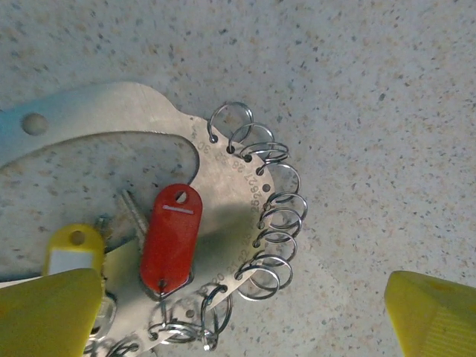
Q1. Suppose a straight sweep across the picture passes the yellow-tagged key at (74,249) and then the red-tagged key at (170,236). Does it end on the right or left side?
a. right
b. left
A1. a

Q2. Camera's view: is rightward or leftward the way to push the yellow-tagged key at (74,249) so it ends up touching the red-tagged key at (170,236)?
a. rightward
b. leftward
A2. a

